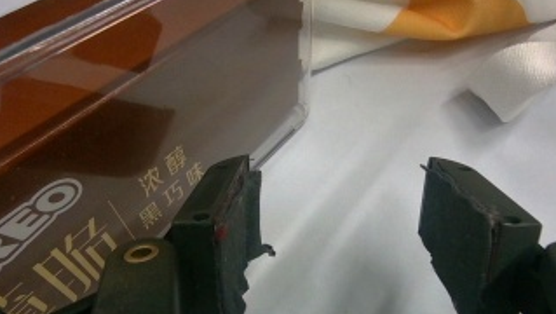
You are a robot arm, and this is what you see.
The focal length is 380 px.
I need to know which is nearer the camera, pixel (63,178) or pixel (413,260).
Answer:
pixel (63,178)
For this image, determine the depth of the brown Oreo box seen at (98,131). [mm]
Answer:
85
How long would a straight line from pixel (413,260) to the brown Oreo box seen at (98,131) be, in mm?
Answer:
98
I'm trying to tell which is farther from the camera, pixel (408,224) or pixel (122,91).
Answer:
pixel (408,224)
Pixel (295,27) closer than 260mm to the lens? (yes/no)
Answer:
yes
